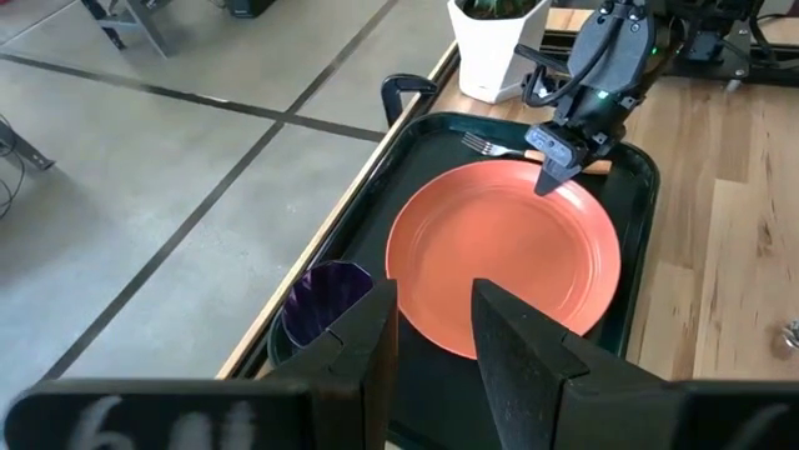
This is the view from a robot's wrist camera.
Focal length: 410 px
If the hand keeps moving straight where it points, how far until the fingertips are level with the tray near (442, 413)? [cm]
=> about 21.3 cm
Compute the lateral displacement of the tray near (442, 413) from the center of the fingertips. [cm]
=> 2.9 cm to the right
